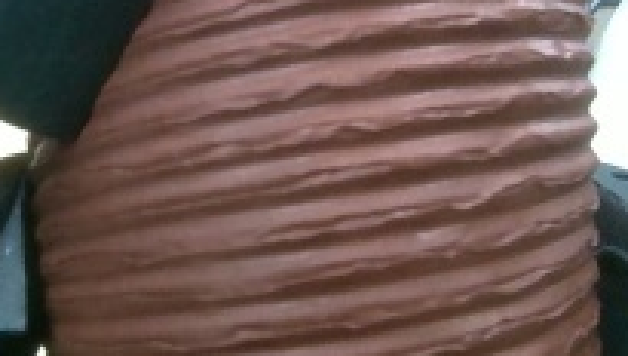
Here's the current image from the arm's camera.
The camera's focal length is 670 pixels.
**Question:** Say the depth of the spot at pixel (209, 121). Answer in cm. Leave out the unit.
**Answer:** 5.6

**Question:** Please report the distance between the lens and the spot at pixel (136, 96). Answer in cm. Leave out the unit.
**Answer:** 6.0

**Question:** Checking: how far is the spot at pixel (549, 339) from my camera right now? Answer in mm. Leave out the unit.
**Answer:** 65

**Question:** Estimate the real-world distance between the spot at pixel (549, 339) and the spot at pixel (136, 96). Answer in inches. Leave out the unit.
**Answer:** 1.7

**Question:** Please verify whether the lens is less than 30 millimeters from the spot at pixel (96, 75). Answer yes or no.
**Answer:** no

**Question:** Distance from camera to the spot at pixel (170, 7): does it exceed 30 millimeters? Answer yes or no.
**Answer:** yes

